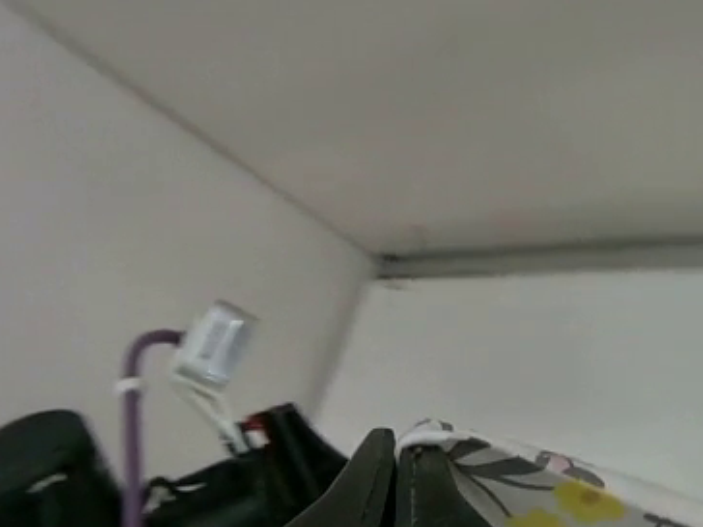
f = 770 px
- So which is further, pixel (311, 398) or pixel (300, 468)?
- pixel (311, 398)
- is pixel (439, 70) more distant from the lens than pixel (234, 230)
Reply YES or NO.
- NO
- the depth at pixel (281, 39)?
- about 66.2cm
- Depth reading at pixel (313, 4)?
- about 61.1cm
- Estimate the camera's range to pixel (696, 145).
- about 57.1cm
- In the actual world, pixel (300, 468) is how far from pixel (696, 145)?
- about 40.3cm
